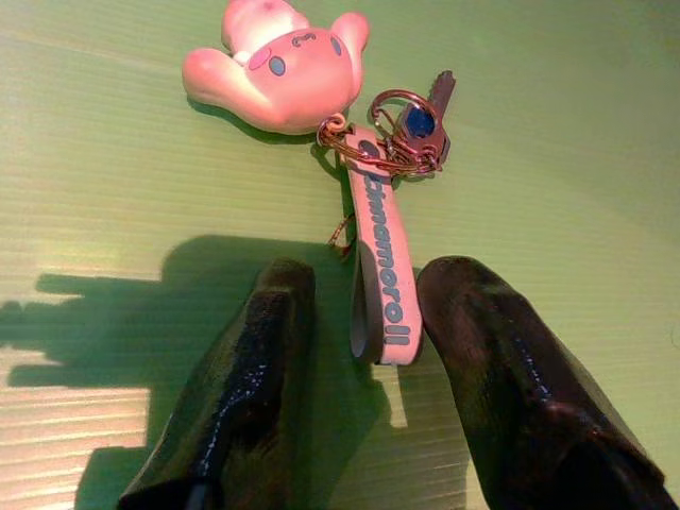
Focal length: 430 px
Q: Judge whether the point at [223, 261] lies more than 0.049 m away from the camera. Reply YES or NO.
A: YES
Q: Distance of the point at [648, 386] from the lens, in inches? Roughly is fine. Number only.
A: 6
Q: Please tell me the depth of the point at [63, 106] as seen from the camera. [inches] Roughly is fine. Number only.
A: 4
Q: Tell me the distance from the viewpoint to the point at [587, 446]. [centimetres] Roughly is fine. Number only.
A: 6
